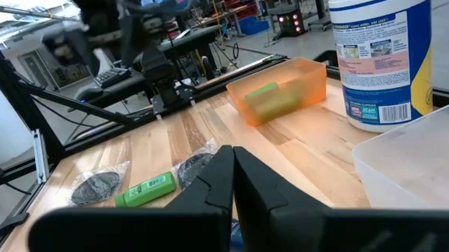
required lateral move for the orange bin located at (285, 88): right
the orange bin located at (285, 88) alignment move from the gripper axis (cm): 13.2 right, then 6.7 down
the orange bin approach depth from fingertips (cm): 36.6
